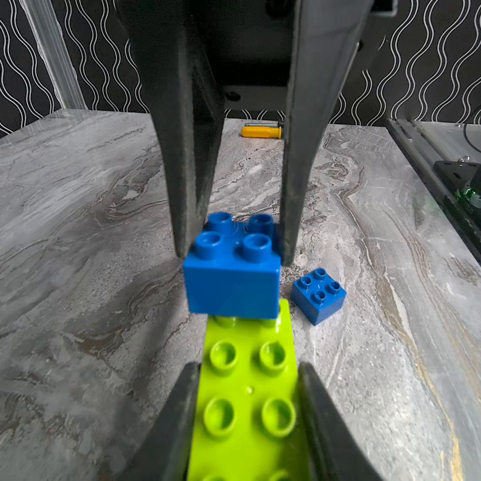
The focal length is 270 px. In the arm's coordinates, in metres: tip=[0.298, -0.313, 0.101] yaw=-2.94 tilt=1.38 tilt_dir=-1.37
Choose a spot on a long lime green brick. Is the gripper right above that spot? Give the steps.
Long lime green brick: at (250, 445)
Spot straight below the gripper: (252, 379)
Offset right in the picture ≈ 0.000 m
Offset up in the picture ≈ -0.022 m
Picture right, in the arm's axes = (cos(yaw), sin(yaw)) = (cos(-2.94), sin(-2.94)) = (-0.980, -0.200)
Picture up, in the arm's axes = (-sin(yaw), cos(yaw)) = (0.200, -0.980)
Move = offset right × picture right + offset up × picture up = 0.000 × (-0.980, -0.200) + (-0.022) × (0.200, -0.980) = (-0.004, 0.022) m
Goal = tip + move = (0.298, -0.313) + (-0.004, 0.022) = (0.294, -0.291) m
Length of the move = √((-0.004)² + 0.022²) = 0.022 m
Lined up (within 0.02 m)? 0.022 ≥ 0.02, so no
